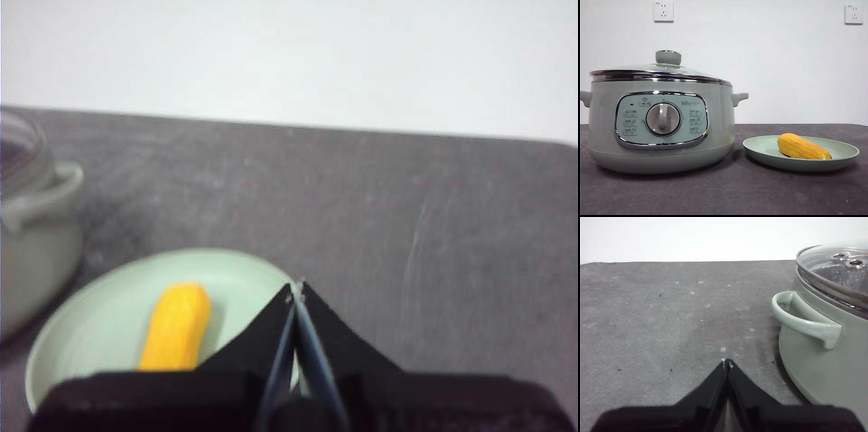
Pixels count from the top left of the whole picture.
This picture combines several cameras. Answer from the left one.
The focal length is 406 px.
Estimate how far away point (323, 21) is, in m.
0.695
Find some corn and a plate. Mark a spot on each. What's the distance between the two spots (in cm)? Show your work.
Corn: at (176, 326), depth ~ 29.3 cm
Plate: at (91, 315), depth ~ 33.5 cm
Offset in the image plane ~ 8.2 cm
Depth offset = 33.5 - 29.3 = 4.2 cm
Total distance = sqrt(offset in the image plane**2 + depth offset**2) = sqrt(8.2**2 + 4.2**2) = 9.2 cm
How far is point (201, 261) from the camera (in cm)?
38.7
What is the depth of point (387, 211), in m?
0.506
